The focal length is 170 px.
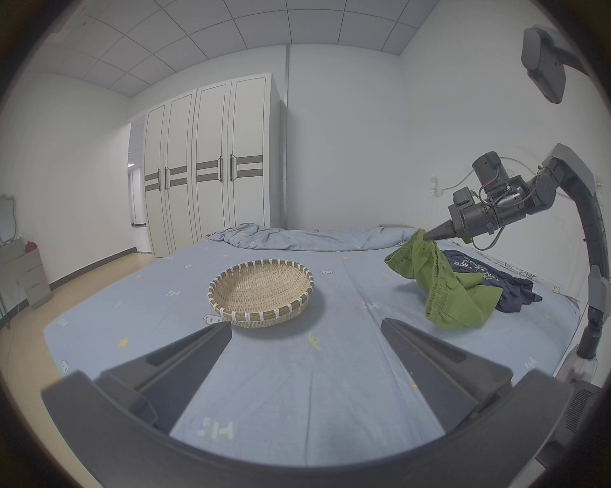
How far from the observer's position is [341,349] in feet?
0.938

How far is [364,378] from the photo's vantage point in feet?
0.715

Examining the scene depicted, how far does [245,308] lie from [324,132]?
1.931 metres

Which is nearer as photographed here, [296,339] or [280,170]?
[296,339]

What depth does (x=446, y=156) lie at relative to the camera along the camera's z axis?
1.037 meters

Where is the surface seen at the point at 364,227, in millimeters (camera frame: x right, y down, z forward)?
(700, -204, 1896)

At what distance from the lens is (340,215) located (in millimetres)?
1881

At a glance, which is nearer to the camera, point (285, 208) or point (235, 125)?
point (235, 125)

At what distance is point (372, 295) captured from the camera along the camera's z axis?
46.6cm

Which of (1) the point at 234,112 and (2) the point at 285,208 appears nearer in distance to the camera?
(1) the point at 234,112

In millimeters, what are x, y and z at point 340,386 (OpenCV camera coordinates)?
(56, 227, 209)

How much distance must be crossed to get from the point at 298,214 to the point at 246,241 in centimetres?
104.3

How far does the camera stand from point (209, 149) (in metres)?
1.244

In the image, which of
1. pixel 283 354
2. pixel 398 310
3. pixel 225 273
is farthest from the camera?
pixel 225 273

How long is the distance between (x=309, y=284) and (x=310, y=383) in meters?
0.215

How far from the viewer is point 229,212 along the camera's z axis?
1.404m

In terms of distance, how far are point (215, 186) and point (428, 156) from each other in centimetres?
208.6

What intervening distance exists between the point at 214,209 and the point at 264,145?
2.387 feet

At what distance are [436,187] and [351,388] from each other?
1.713 m

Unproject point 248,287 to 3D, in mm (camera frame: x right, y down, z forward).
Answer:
(-179, 134, 489)

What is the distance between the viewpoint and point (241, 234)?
3.394ft

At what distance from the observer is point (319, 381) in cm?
21.9

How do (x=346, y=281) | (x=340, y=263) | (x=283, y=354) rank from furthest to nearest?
1. (x=340, y=263)
2. (x=346, y=281)
3. (x=283, y=354)
